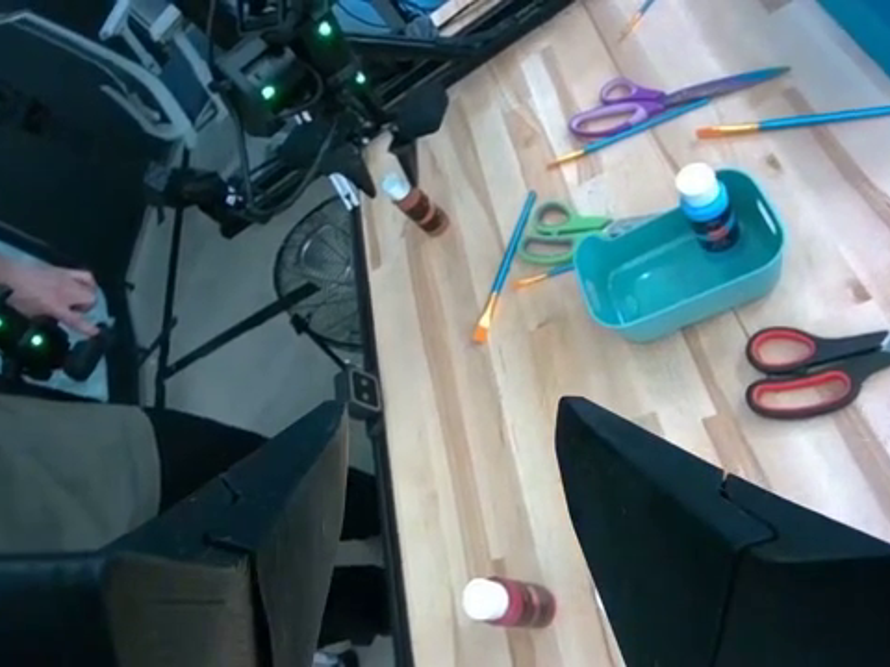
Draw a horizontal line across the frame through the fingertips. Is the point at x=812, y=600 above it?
no
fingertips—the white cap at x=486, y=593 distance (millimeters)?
364
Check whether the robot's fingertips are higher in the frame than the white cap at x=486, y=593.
yes
